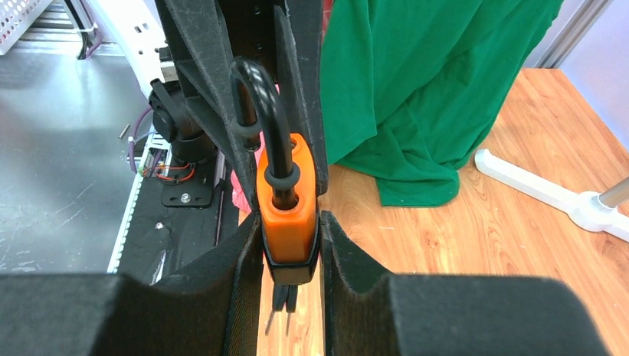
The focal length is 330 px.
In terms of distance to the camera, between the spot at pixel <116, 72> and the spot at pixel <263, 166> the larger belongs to the spot at pixel <116, 72>.
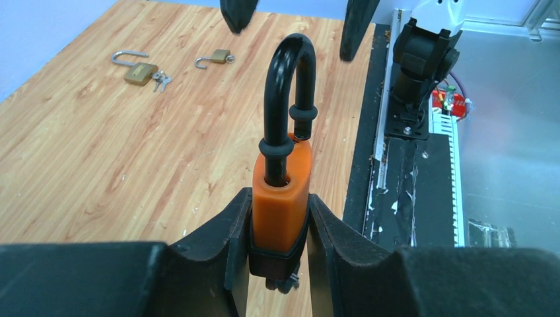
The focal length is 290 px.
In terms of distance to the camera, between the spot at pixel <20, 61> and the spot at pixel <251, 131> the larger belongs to the spot at pixel <20, 61>.
